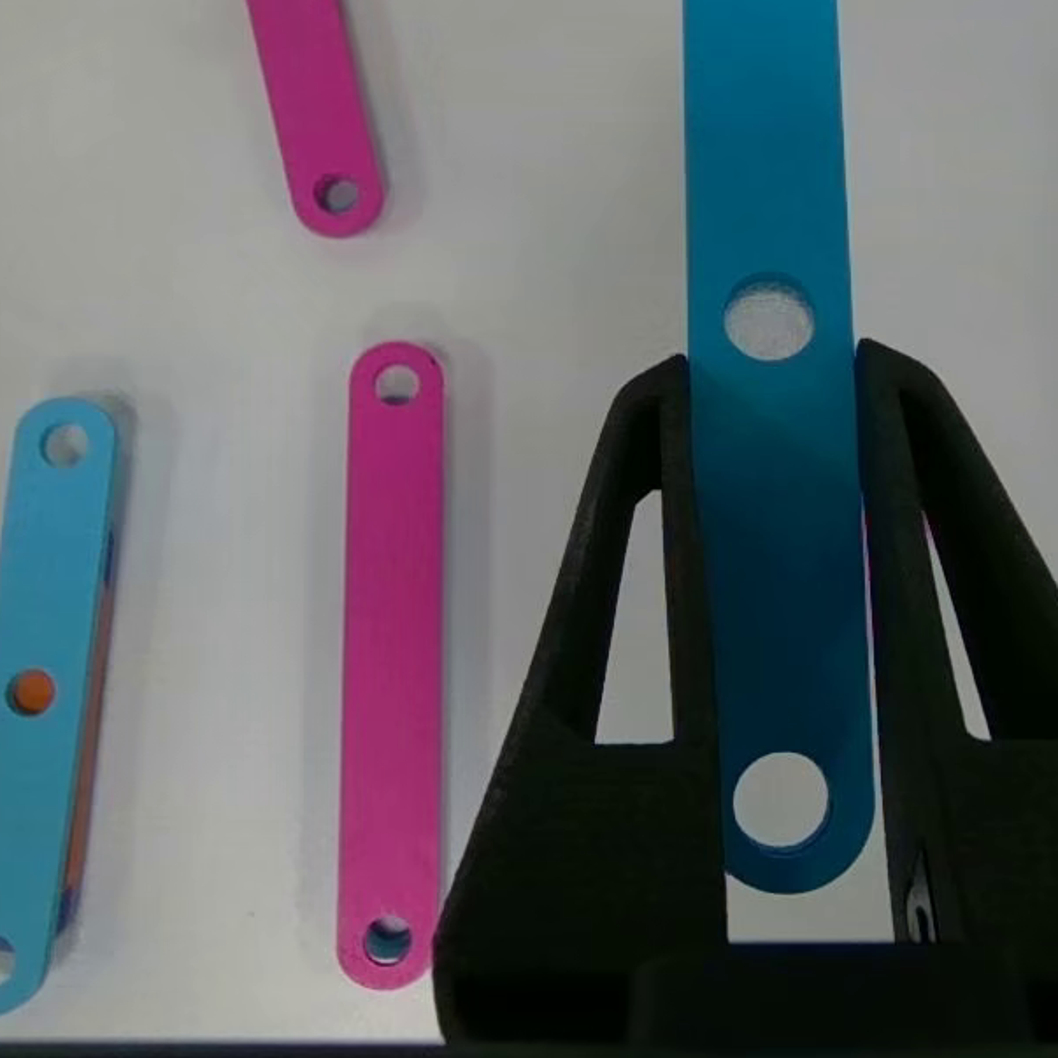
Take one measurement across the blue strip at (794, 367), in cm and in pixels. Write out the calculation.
Physical size ≈ 1.9 cm
Edge pixels: (691, 372), (852, 365)
Size in pixels = √((852 − 691)² + (372 − 365)²) = 161 px
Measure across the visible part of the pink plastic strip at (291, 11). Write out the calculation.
Physical size ≈ 2.0 cm
Edge pixels: (251, 21), (338, 0)
Size in pixels = √((338 − 251)² + (21 − 0)²) = 89 px
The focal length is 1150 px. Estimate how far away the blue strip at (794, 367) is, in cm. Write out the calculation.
Depth = focal length × physical size ÷ size in pixels = 1150 × 1.9 ÷ 161 = 13.6 cm
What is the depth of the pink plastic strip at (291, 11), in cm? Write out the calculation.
Depth = focal length × physical size ÷ size in pixels = 1150 × 2.0 ÷ 89 = 25.8 cm
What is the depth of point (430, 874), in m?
0.229
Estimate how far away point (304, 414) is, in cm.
25.4
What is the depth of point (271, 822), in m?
0.239
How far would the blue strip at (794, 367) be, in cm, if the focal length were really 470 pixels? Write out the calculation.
Depth = focal length × physical size ÷ size in pixels = 470 × 1.9 ÷ 161 = 5.5 cm
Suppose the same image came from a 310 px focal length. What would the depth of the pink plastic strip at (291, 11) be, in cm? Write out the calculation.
Depth = focal length × physical size ÷ size in pixels = 310 × 2.0 ÷ 89 = 7.0 cm
